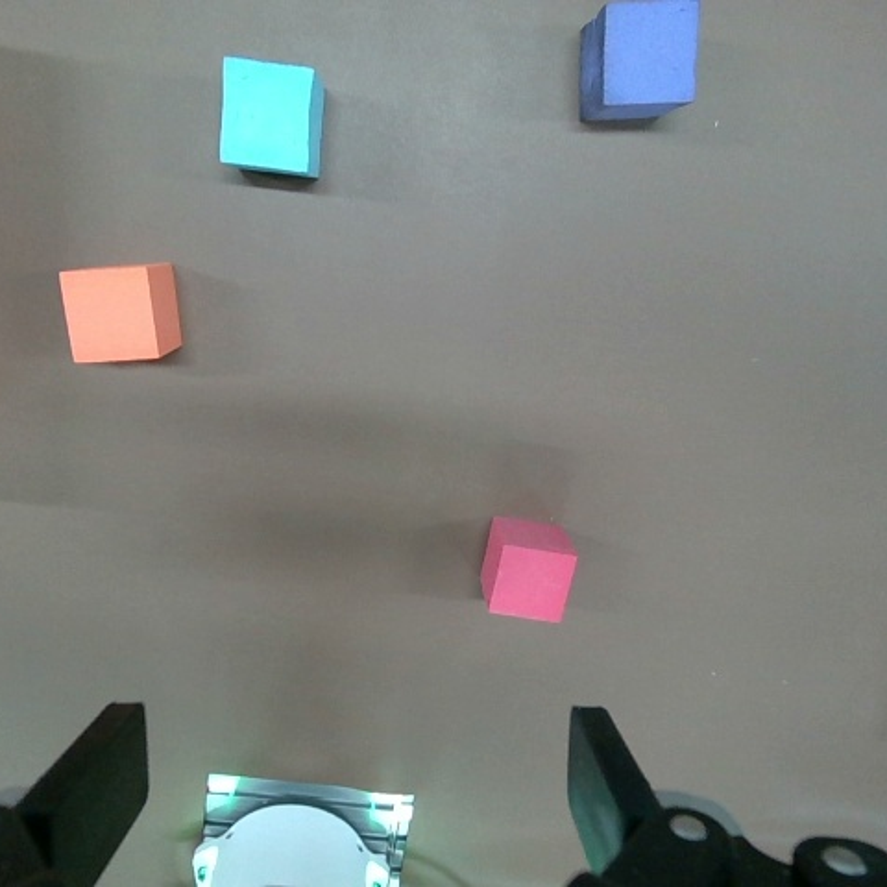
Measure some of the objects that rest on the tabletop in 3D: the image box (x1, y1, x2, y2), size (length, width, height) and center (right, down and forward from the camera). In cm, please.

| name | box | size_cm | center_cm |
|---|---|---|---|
| orange cube | [59, 262, 183, 362] | [6.5, 6.1, 6.3] | [-22.4, -9.6, 50.1] |
| pink cube | [480, 517, 577, 623] | [6.7, 6.4, 6.2] | [6.1, 9.5, 58.0] |

